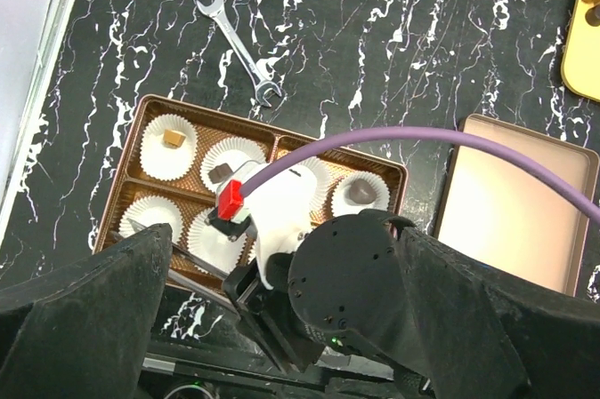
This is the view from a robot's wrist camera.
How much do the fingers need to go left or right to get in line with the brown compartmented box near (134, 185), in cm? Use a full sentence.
Seen from the wrist camera, the brown compartmented box near (134, 185) is offset from the fingertips by 17.5 cm to the left.
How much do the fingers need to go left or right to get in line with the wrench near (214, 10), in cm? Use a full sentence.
Seen from the wrist camera, the wrench near (214, 10) is offset from the fingertips by 9.6 cm to the left.
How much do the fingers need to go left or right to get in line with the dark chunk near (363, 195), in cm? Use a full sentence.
Seen from the wrist camera, the dark chunk near (363, 195) is offset from the fingertips by 9.3 cm to the right.
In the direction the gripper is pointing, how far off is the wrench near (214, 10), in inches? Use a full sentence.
Along where the gripper points, the separation between its tips and the wrench near (214, 10) is 16.4 in.
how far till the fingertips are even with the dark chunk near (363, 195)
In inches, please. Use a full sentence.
The approach depth from the fingertips to the dark chunk near (363, 195) is about 8.5 in.
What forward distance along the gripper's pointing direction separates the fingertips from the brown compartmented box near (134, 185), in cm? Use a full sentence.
The brown compartmented box near (134, 185) lies ahead of the gripper tips, along the gripper axis, by 20.3 cm.
